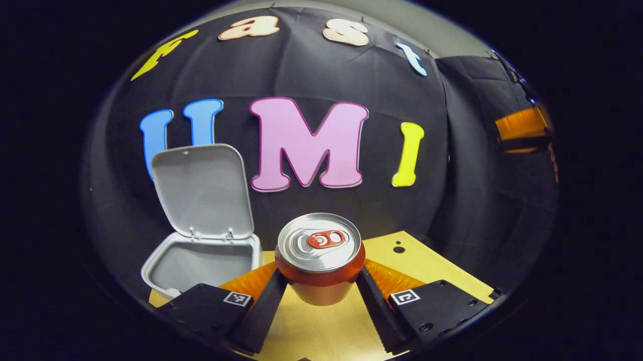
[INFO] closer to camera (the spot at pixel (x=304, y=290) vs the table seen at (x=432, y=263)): the spot at pixel (x=304, y=290)
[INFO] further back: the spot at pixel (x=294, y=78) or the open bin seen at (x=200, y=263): the spot at pixel (x=294, y=78)
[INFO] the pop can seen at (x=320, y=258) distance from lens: 4 inches
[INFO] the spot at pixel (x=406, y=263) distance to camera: 20 inches
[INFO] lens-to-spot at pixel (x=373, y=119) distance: 20 inches
